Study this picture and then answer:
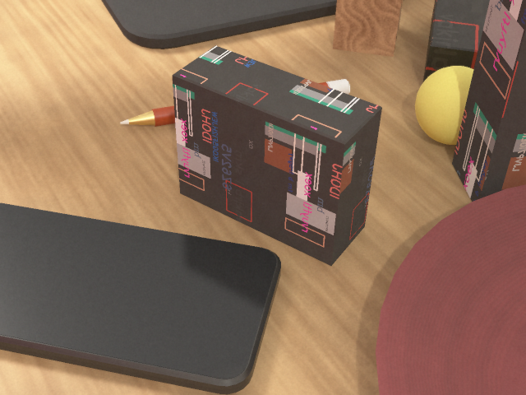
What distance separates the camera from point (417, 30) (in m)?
0.485

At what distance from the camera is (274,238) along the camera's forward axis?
335 millimetres

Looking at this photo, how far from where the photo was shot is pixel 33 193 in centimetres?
35.7

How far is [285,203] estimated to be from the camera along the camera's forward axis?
31.9cm

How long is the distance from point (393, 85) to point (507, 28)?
13.0 centimetres

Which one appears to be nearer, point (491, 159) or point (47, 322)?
point (47, 322)

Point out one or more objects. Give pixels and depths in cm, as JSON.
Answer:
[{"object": "box", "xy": [275, 151], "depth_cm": 30.5}]

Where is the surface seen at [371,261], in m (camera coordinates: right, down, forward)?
(0.047, 0.028, 0.328)

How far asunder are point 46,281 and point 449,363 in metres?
0.159

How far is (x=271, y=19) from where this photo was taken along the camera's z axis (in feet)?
1.565

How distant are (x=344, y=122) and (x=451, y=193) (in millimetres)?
97

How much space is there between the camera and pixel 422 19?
0.496 meters

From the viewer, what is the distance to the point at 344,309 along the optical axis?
30.7 centimetres

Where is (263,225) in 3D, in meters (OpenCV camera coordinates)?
(0.000, 0.012, 0.335)

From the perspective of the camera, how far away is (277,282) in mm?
310

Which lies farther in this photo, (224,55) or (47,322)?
(224,55)

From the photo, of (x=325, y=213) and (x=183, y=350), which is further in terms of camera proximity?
(x=325, y=213)

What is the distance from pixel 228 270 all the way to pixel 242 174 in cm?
4.2
